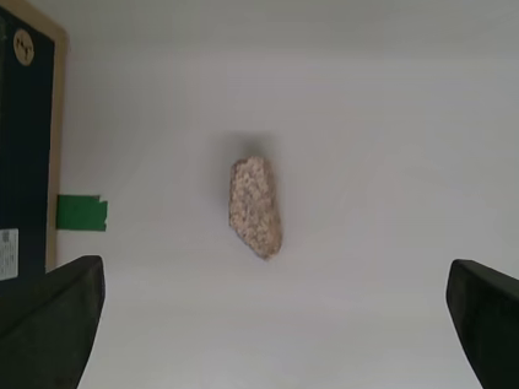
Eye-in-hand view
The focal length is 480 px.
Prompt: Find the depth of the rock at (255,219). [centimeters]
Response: approximately 30.4cm

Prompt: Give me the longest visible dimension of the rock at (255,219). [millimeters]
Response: approximately 63mm

